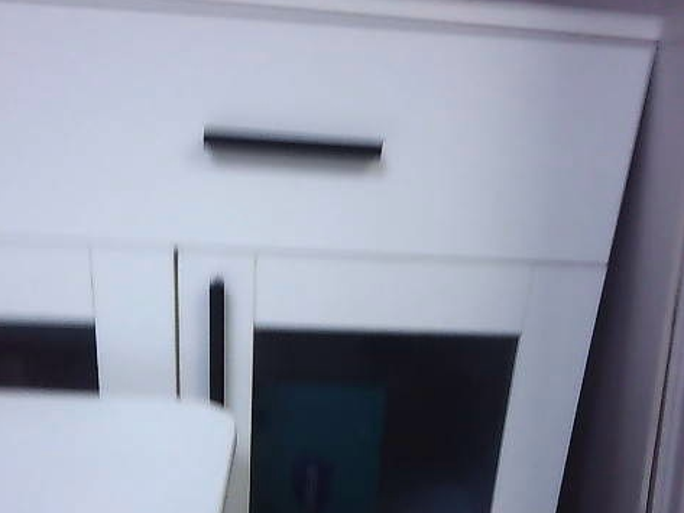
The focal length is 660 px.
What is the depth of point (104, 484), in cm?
43.3
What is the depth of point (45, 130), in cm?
54.2
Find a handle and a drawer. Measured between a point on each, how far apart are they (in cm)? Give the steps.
Handle: at (217, 138), depth ≈ 54.2 cm
Drawer: at (68, 116), depth ≈ 54.0 cm
Offset across the image ≈ 12.2 cm
Depth offset = 54.2 − 54.0 = 0.2 cm
Straight-line distance = √(offset across the image² + depth offset²) = √(12.2² + 0.2²) = 12.2 cm
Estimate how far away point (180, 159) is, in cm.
55.8
